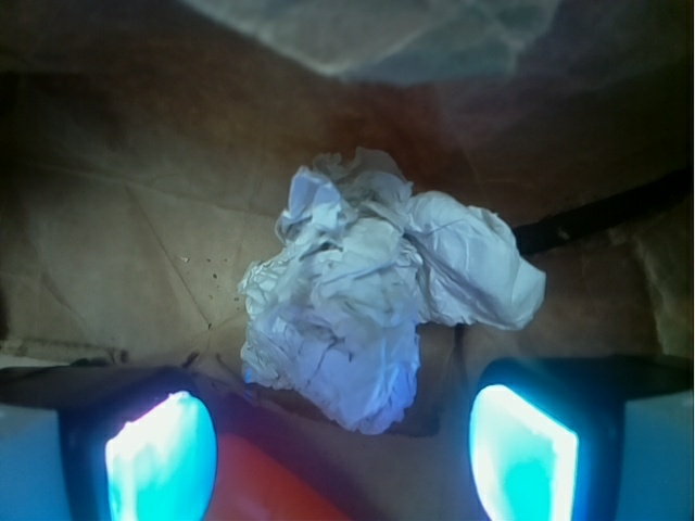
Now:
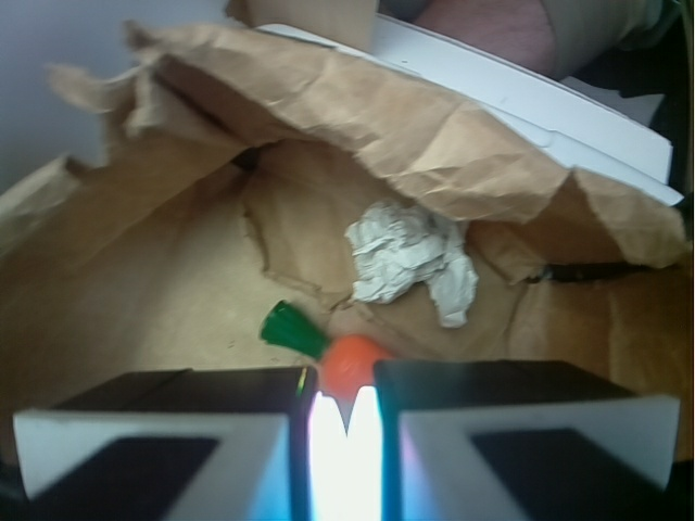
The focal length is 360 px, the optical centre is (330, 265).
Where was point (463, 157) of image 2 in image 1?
out of view
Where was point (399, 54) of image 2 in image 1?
out of view
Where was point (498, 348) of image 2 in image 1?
[453, 381]
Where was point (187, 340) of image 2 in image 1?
out of view
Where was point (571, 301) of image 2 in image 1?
[554, 280]
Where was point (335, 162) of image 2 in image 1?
[122, 124]
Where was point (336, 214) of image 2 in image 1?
[143, 215]
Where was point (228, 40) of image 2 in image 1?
out of view
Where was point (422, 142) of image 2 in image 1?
out of view
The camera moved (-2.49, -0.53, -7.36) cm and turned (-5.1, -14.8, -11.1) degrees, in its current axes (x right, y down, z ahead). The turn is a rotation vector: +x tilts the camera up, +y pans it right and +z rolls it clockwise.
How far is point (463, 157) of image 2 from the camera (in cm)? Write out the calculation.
In image 1: out of view, so can't triangulate
Estimated depth ≈ 8.8 cm
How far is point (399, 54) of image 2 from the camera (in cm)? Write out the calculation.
In image 1: out of view, so can't triangulate
Estimated depth ≈ 20.6 cm
